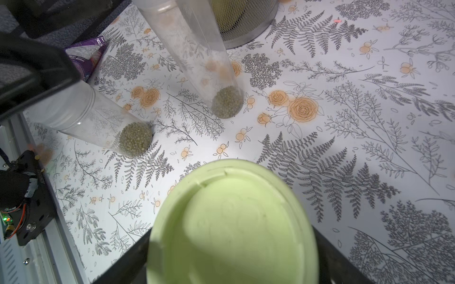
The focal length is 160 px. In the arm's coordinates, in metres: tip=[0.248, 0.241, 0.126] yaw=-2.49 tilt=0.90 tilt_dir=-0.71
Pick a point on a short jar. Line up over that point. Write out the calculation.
Short jar: pixel (98, 118)
Going straight down, the gripper lands at: (230, 233)
Error right in the image ≈ -0.182 m
Error up in the image ≈ 0.116 m
Image right, in the arm's axes = (cos(yaw), sin(yaw)) = (cos(-2.49), sin(-2.49)) = (-0.795, -0.606)
Image up, in the arm's axes = (-sin(yaw), cos(yaw)) = (0.606, -0.795)
Move = error right * image right + error up * image up = -0.182 * (-0.795, -0.606) + 0.116 * (0.606, -0.795) = (0.215, 0.018) m
Target = tip + move = (0.248, 0.241) + (0.215, 0.018) = (0.463, 0.259) m
Distance to move = sqrt(0.215^2 + 0.018^2) = 0.216 m
Lined up to begin with (within 0.02 m)? 0.216 >= 0.02, so no
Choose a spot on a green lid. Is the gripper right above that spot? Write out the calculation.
Green lid: pixel (231, 221)
Going straight down, the gripper lands at: (230, 233)
Error right in the image ≈ 0.006 m
Error up in the image ≈ 0.007 m
Image right, in the arm's axes = (cos(yaw), sin(yaw)) = (cos(-2.49), sin(-2.49)) = (-0.795, -0.606)
Image up, in the arm's axes = (-sin(yaw), cos(yaw)) = (0.606, -0.795)
Move = error right * image right + error up * image up = 0.006 * (-0.795, -0.606) + 0.007 * (0.606, -0.795) = (-0.001, -0.009) m
Target = tip + move = (0.248, 0.241) + (-0.001, -0.009) = (0.247, 0.232) m
Distance to move = sqrt((-0.001)^2 + (-0.009)^2) = 0.009 m
Lined up (within 0.02 m)? 0.009 < 0.02, so yes
